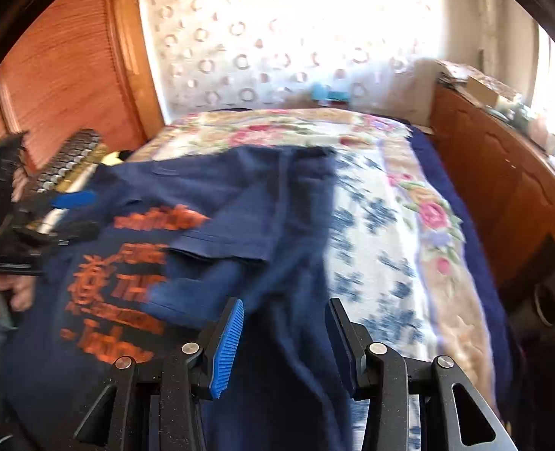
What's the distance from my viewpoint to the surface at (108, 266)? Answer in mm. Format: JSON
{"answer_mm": 205}
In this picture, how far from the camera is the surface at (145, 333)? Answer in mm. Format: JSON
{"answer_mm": 153}
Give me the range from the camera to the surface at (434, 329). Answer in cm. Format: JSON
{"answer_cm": 35.5}
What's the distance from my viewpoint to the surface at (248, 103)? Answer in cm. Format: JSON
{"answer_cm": 182.9}
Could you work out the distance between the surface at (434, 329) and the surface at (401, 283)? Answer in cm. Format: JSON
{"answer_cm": 30.7}
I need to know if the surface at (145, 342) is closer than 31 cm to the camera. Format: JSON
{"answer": true}
